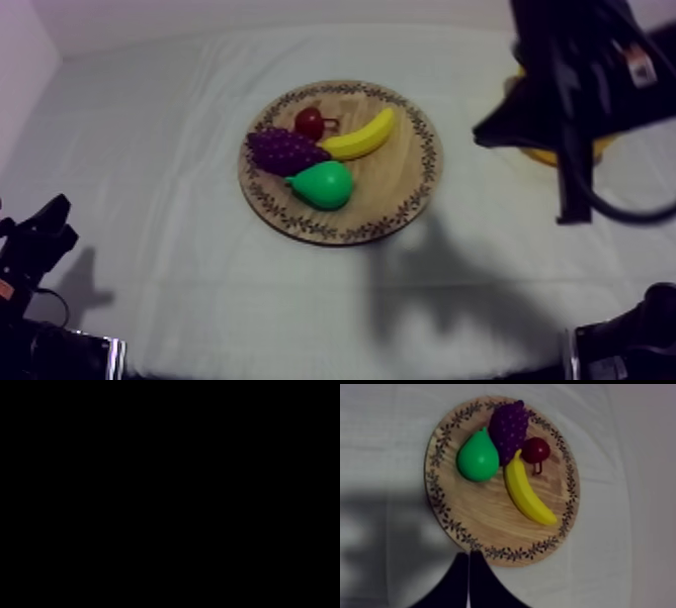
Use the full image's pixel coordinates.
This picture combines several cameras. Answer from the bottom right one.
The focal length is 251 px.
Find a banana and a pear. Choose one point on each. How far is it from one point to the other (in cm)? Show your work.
Banana: at (526, 492), depth ≈ 39.7 cm
Pear: at (478, 458), depth ≈ 36.2 cm
Offset in the image plane ≈ 9.1 cm
Depth offset = 39.7 - 36.2 = 3.5 cm
Straight-line distance = √(offset in the image plane² + depth offset²) = √(9.1² + 3.5²) = 9.7 cm
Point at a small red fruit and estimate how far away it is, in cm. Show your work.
Position in the image: (537, 450)
Edge pixels: (529, 463), (541, 438)
Span in pixels = √((541 - 529)² + (463 - 438)²) = 28 px
True span ≈ 5.0 cm
Depth = focal length · true span / span in pixels = 251 · 5.0 / 28 = 44.8 cm
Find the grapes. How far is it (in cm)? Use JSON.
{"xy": [510, 425], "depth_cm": 39.2}
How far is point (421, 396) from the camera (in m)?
0.387
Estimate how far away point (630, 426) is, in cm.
54.9
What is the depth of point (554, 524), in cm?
44.2
